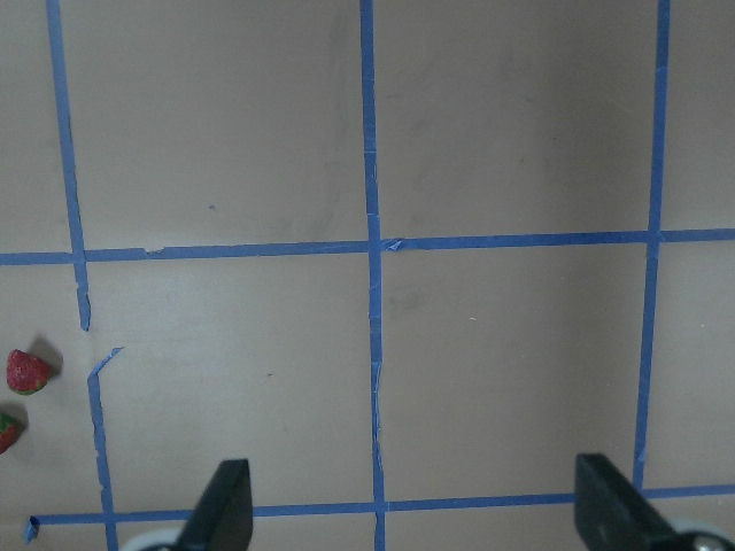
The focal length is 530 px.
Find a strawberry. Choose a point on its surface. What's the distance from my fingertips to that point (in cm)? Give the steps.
Where the fingertips would meet: pixel (409, 469), depth: about 16.0 cm
Strawberry: pixel (29, 373), depth: about 42.5 cm
Forward = object depth - fingertip depth = 42.5 - 16.0 = 26.5 cm
Right of the fingertips: about -28.4 cm
Down from the fingertips: about 1.9 cm
Distance = sqrt(forward^2 + right^2 + down^2) = sqrt(26.5^2 + (-28.4)^2 + 1.9^2) = 38.9 cm
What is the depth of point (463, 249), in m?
0.445
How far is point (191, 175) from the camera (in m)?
0.430
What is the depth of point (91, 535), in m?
0.477
